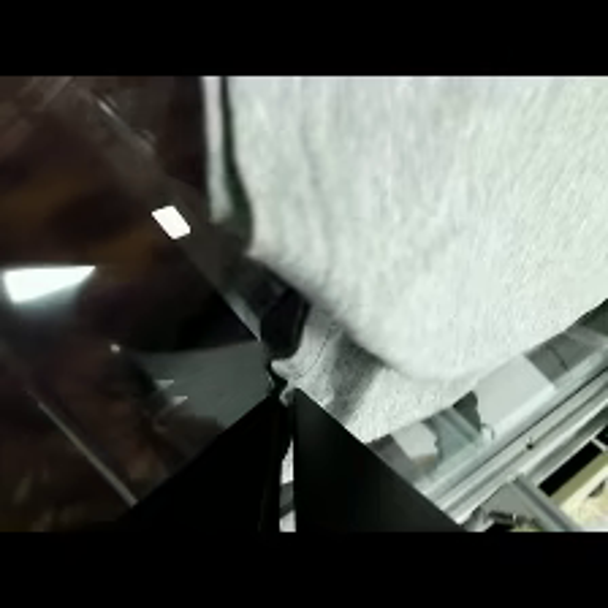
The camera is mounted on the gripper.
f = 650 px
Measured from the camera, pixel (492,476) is 48.6 cm away.
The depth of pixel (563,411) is 53.4 cm.
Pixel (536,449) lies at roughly 51.4 cm from the camera.
